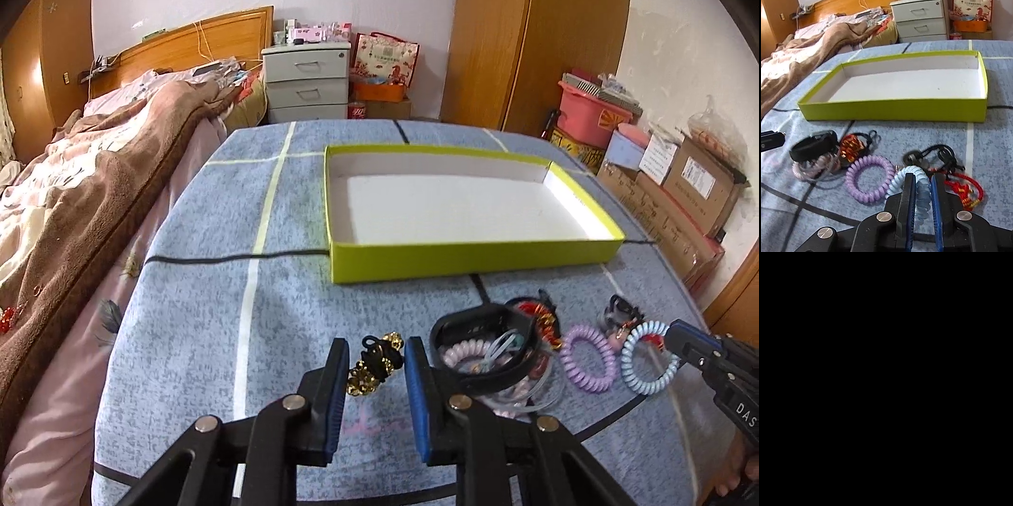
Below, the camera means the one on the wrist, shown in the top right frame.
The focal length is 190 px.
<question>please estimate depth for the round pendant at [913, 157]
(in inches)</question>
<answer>Around 7 inches.</answer>
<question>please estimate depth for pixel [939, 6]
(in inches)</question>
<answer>Around 44 inches.</answer>
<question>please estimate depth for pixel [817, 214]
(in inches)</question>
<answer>Around 6 inches.</answer>
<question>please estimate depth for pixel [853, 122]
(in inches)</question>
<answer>Around 10 inches.</answer>
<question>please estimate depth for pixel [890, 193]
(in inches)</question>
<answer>Around 5 inches.</answer>
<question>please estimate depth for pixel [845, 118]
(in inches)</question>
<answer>Around 10 inches.</answer>
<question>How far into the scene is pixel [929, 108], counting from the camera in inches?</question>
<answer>I'd say 8 inches.</answer>
